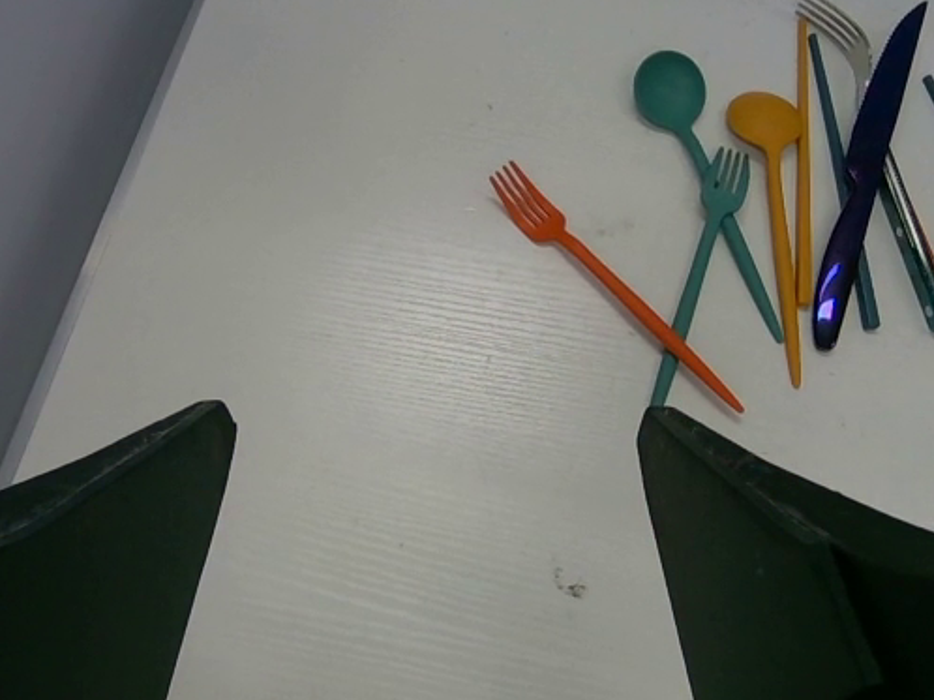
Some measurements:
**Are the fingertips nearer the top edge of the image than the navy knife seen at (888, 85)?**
no

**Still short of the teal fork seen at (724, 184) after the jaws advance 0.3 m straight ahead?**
no

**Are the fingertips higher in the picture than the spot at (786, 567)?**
yes

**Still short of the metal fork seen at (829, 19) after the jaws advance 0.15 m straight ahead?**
yes

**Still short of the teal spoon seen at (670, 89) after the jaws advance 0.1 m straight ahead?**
yes

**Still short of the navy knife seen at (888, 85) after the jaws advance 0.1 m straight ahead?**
yes

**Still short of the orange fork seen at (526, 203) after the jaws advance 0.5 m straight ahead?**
no

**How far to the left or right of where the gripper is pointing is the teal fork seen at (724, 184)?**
0.147 m right

